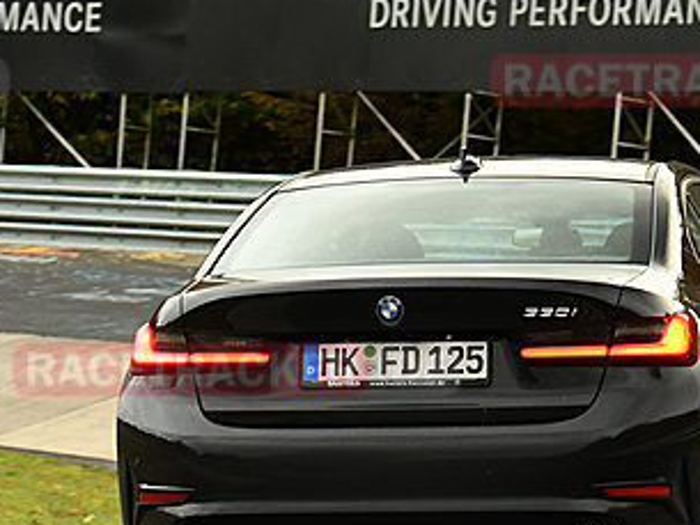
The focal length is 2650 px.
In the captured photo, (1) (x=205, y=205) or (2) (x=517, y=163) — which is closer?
(2) (x=517, y=163)

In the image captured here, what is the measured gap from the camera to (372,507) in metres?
7.36

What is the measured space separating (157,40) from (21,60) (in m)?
1.73

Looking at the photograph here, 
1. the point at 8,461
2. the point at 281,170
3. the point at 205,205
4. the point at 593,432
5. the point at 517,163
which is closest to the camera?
the point at 593,432

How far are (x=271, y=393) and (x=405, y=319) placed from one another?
44 cm

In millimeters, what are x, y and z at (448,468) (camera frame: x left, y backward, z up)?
(-270, -7325, -566)

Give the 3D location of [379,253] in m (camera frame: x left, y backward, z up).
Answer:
(-0.09, -7.85, 0.03)

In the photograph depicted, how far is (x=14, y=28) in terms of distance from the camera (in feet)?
101

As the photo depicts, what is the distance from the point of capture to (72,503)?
46.8 ft

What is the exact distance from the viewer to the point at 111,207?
91.2 feet

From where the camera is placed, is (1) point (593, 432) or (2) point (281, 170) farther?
(2) point (281, 170)

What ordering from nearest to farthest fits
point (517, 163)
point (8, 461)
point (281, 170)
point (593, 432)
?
point (593, 432) < point (517, 163) < point (8, 461) < point (281, 170)

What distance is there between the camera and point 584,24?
2790 centimetres

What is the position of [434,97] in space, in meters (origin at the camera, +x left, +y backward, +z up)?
(-1.21, -37.64, 2.35)

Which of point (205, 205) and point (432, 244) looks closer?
point (432, 244)

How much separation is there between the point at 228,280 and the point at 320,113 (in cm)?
2225

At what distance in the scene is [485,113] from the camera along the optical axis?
3148 cm

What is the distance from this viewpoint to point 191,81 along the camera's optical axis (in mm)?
29920

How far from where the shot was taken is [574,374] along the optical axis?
737 cm

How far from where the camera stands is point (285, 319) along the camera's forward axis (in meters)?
7.50

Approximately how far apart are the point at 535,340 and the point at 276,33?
2245 cm

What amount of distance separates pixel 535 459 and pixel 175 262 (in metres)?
19.6

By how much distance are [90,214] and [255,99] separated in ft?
29.8
